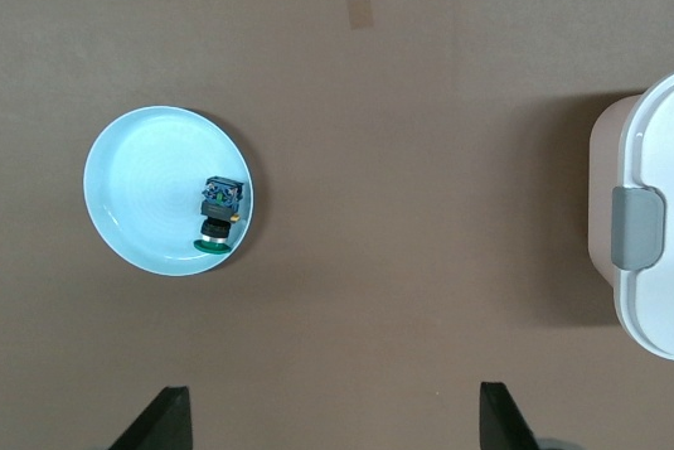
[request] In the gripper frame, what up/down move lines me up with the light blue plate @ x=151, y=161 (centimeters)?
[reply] Up: 8.1 centimeters.
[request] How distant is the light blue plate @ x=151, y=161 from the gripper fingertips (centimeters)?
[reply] 44.7 centimeters.
